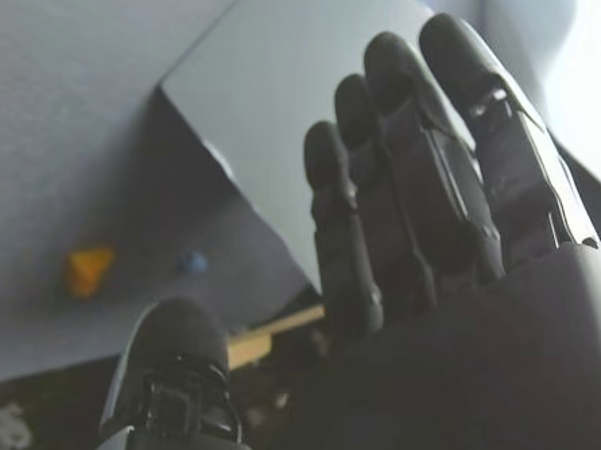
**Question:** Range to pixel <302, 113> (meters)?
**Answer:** 0.247 m

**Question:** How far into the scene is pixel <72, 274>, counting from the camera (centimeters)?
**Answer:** 38.3 cm

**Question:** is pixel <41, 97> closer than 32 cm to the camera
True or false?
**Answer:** true

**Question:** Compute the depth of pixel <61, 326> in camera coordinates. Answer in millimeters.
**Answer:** 449 mm

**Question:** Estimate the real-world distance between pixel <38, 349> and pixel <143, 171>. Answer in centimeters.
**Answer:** 23.1 cm

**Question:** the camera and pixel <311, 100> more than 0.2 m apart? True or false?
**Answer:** true

